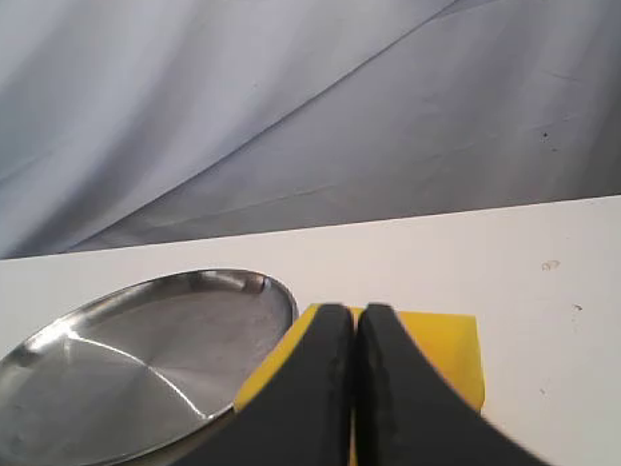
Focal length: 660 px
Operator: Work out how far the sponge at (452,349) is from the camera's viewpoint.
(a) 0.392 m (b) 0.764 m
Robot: a
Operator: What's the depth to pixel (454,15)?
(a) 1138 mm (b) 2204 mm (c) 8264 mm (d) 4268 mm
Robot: a
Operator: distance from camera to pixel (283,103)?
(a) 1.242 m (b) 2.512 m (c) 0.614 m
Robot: a
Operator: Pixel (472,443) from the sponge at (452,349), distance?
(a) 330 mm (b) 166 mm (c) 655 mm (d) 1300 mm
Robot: a
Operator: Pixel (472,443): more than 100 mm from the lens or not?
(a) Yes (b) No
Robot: b
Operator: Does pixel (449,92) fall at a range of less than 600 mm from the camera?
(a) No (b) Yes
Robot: a
